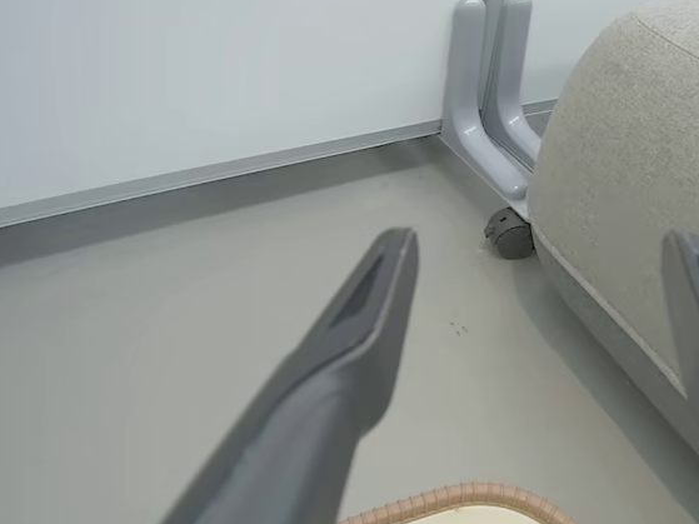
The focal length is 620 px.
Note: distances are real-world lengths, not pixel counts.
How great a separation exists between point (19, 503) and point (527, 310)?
0.440 meters

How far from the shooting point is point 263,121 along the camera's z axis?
0.657 m

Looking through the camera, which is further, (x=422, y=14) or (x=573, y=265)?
(x=422, y=14)

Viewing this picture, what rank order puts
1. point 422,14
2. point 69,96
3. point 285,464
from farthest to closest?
point 422,14 → point 69,96 → point 285,464

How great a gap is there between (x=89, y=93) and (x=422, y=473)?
1.375 feet

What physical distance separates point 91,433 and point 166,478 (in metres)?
0.074

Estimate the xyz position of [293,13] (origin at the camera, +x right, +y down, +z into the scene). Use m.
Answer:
(-0.052, -0.233, 0.593)

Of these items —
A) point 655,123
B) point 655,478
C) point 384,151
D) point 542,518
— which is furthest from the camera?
point 384,151

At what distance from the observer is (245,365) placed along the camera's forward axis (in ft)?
1.924

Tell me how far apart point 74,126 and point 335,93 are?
0.774ft

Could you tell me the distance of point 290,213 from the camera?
0.737 meters

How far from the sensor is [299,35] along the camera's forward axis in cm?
61.0

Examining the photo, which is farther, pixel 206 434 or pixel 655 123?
pixel 206 434

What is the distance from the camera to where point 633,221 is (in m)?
0.422

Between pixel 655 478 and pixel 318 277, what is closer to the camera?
pixel 655 478

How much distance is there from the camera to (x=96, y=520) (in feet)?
1.623

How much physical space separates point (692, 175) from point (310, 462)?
377mm

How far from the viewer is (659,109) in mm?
388

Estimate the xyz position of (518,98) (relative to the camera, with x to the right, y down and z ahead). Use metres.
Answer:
(0.209, -0.207, 0.746)

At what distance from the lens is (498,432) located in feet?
1.739

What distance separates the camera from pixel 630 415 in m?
0.533

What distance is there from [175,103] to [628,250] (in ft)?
1.398

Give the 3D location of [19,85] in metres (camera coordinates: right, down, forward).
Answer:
(-0.254, -0.141, 0.551)
